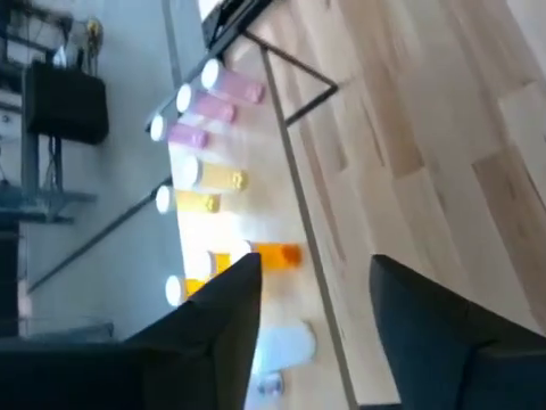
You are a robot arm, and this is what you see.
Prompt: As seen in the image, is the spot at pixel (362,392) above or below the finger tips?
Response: below

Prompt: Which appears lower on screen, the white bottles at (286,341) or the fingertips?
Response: the white bottles at (286,341)

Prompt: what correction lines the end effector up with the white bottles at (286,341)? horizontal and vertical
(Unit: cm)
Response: 1.3 centimetres left / 17.1 centimetres down

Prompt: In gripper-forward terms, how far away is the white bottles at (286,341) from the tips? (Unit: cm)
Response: about 17.6 centimetres

